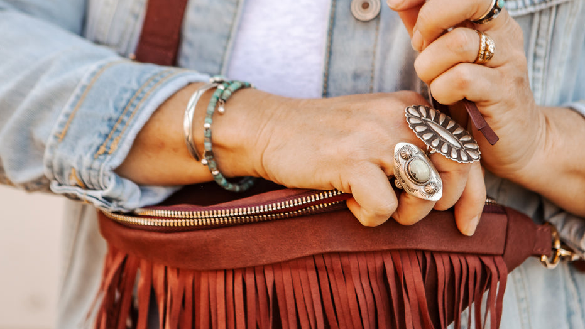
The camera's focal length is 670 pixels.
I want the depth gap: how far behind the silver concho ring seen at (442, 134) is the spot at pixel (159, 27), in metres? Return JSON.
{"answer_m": 0.138}
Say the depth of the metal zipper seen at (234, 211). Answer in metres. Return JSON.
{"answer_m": 0.415}
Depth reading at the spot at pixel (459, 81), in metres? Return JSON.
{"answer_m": 0.376}
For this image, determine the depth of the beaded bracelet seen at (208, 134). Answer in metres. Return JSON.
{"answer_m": 0.440}
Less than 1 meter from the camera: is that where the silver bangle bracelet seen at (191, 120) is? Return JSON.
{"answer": true}
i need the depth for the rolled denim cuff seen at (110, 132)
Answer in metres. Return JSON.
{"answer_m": 0.462}
